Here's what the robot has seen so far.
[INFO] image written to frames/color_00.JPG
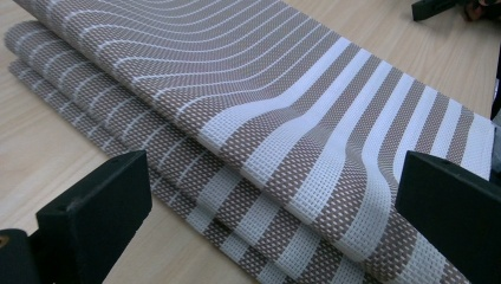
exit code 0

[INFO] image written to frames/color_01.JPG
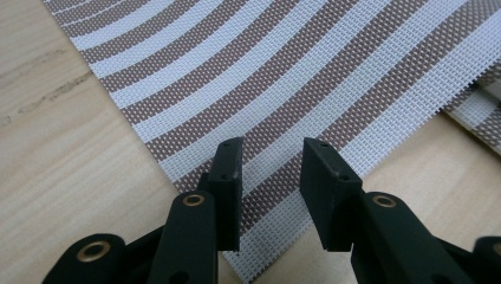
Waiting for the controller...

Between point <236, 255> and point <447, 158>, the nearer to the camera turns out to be point <236, 255>.
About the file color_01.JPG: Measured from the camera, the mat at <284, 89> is 117 millimetres away.
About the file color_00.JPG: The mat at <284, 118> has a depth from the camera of 137 millimetres.
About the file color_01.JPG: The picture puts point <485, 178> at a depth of 118 millimetres.
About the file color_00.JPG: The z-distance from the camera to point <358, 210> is 103 millimetres.
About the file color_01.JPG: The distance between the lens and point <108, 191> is 111 millimetres.
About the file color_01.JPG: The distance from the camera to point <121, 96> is 128 millimetres.
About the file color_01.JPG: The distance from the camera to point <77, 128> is 122 millimetres.
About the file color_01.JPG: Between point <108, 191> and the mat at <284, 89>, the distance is 90 millimetres.
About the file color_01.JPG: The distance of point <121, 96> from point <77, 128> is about 25 millimetres.
